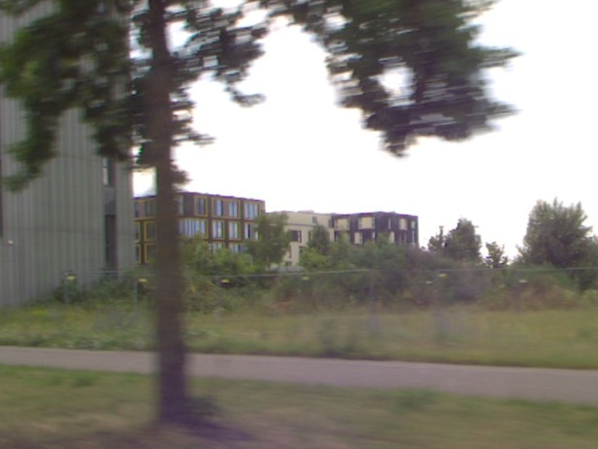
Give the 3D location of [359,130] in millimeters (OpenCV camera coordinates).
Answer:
(554, -803, 7427)

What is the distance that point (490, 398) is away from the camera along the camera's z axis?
954 centimetres

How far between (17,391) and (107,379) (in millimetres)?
1418

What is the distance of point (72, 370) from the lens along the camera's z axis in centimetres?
1415

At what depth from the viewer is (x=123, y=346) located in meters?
18.6

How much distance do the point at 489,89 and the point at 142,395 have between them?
673 cm

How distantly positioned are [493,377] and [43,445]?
21.1ft

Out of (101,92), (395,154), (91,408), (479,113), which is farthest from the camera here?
(101,92)

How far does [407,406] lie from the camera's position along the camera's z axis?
9.52 metres

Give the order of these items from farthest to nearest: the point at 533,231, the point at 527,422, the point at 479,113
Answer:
the point at 533,231 → the point at 527,422 → the point at 479,113

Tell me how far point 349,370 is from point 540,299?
82.6 feet

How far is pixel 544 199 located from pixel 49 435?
71.1m

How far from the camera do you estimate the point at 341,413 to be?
30.2 feet

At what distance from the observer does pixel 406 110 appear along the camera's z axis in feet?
23.1

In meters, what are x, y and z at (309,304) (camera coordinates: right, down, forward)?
(0.56, 3.61, 39.04)

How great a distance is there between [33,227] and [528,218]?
159 ft

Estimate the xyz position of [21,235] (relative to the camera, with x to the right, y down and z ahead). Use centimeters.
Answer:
(-1278, 57, 4051)

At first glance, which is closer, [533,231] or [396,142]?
[396,142]

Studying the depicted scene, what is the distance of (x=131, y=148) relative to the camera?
37.1ft

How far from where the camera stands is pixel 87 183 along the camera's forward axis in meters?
43.7

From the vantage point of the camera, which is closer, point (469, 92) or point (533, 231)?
point (469, 92)

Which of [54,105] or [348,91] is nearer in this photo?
[348,91]

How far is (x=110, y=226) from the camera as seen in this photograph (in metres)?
45.3
